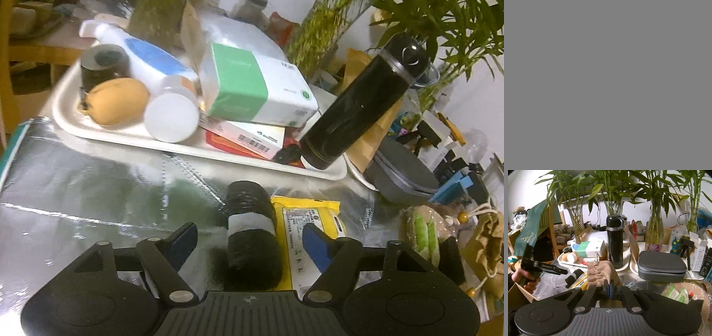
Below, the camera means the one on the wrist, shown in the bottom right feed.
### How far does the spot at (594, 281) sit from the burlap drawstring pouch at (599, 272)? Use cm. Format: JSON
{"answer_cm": 1.6}

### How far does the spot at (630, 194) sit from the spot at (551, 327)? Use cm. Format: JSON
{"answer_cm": 45.4}

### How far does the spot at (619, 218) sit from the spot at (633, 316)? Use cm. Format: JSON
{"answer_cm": 32.8}

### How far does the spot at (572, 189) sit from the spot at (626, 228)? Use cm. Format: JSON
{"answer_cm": 38.8}

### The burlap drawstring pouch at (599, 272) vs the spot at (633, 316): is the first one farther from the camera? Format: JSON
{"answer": true}

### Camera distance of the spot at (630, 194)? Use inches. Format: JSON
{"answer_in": 14.0}

